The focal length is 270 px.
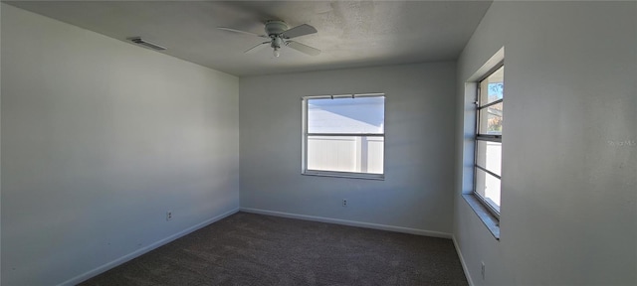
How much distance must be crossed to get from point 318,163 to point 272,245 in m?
1.58

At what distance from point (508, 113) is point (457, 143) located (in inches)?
72.6

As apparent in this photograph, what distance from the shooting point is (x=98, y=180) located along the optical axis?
2734 millimetres

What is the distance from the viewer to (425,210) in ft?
12.4

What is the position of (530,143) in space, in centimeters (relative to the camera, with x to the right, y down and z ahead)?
(106, 0, 133)

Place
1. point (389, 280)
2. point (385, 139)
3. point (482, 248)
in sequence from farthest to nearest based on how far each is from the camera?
point (385, 139), point (389, 280), point (482, 248)

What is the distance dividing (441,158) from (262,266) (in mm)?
2703

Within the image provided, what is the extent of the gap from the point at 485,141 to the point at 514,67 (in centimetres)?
123

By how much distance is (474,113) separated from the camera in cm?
292

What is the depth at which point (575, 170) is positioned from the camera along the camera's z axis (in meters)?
0.96

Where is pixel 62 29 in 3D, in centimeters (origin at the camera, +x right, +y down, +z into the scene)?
(-233, -104, 241)

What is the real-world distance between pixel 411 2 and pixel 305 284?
2.64m

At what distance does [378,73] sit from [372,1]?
2.06m

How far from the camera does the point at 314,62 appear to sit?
3.73 m

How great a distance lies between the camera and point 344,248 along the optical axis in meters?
3.36

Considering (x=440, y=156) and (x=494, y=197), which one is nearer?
(x=494, y=197)

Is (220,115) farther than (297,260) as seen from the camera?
Yes

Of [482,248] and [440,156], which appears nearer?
[482,248]

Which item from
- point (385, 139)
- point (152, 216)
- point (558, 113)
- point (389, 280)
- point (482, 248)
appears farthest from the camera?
point (385, 139)

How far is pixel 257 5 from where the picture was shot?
6.72 ft

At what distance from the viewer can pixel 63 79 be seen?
2443 mm

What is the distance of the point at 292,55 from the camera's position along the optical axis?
11.1 ft

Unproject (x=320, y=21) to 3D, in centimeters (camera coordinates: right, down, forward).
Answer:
(2, -107, 233)
